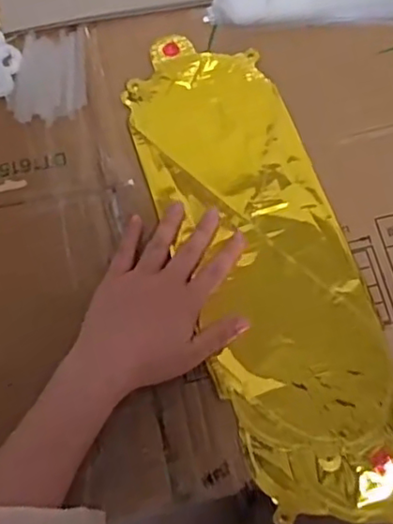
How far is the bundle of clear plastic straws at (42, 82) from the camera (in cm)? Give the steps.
Endpoints: (46, 34), (47, 123)
Actual span: about 7.7 cm
Span in pixels = sqrt((47 - 46)^2 + (123 - 34)^2) = 89 px
Focal length: about 620 px
Depth = focal length * actual span / span in pixels = 620 * 7.7 / 89 = 53.6 cm
